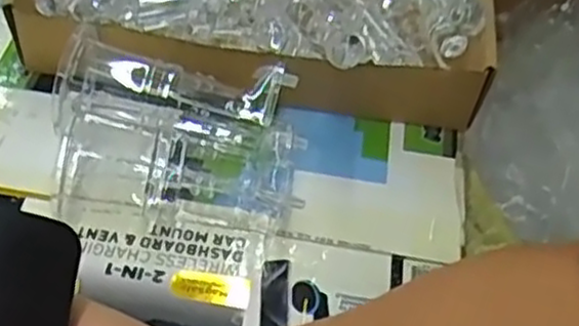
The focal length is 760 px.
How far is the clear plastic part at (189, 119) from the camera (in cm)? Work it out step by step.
Edge pixels: (58, 135), (292, 135)
Physical size ≈ 13.8 cm
Size in pixels = 292 − 58 = 234 px
Distance = focal length × physical size / size in pixels = 760 × 13.8 / 234 = 44.8 cm
